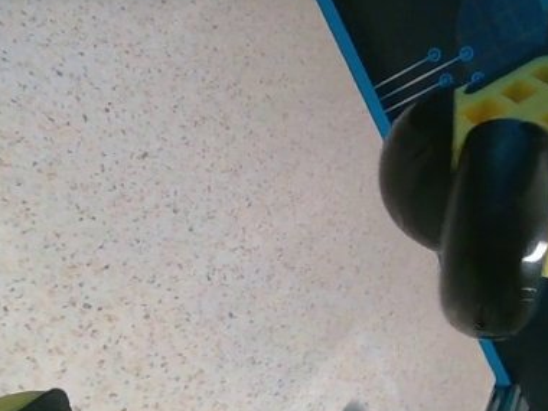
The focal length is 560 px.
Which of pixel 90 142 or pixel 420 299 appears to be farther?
pixel 420 299

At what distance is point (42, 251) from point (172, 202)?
106 mm

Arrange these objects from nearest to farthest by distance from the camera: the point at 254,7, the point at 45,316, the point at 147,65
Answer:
the point at 45,316 < the point at 147,65 < the point at 254,7

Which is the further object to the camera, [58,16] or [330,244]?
[330,244]

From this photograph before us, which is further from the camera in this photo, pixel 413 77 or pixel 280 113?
pixel 413 77

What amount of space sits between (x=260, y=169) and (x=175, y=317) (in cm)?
17.4

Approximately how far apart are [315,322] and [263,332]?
0.067 m

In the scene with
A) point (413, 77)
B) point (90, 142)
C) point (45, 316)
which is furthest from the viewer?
point (413, 77)

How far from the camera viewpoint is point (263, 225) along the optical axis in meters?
0.476

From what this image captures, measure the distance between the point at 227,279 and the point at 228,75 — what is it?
197 millimetres

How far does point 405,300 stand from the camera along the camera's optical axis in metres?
0.613

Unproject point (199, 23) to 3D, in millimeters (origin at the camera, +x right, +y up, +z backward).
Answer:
(-65, 162, -513)

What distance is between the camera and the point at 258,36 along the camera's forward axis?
0.583 metres

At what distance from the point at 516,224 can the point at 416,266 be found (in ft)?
1.916

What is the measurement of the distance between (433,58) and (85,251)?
554 mm

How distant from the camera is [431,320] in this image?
0.645 m

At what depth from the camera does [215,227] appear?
432 mm

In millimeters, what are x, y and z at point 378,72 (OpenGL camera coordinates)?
(147, 186, -779)

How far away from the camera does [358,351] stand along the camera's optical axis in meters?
0.511

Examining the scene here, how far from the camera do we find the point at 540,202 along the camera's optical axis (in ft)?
0.330

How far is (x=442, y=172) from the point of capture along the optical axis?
0.401 ft

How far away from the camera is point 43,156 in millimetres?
346

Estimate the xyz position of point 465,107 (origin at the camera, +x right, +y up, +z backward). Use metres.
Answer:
(0.054, 0.028, -0.155)
